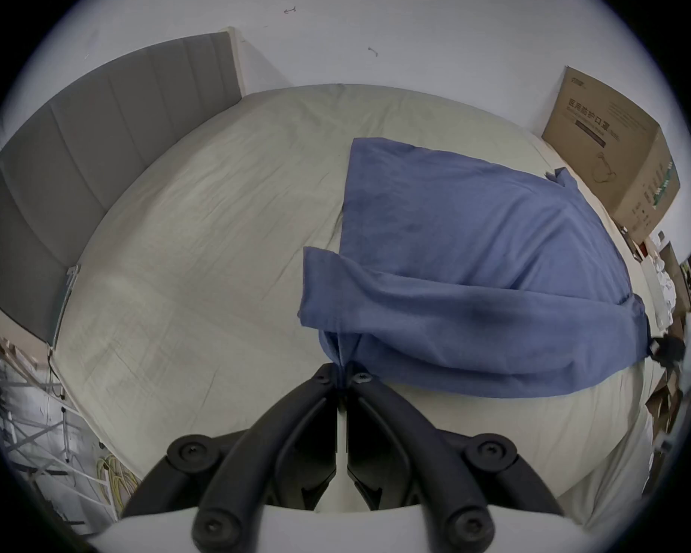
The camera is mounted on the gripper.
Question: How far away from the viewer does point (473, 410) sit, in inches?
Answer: 4.5

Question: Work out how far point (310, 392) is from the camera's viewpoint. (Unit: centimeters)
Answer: 8.0

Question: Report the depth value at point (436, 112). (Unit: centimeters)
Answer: 44.9

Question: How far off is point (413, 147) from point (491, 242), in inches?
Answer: 7.8

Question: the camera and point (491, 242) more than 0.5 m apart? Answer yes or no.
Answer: No

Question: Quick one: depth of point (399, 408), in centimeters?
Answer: 6.7

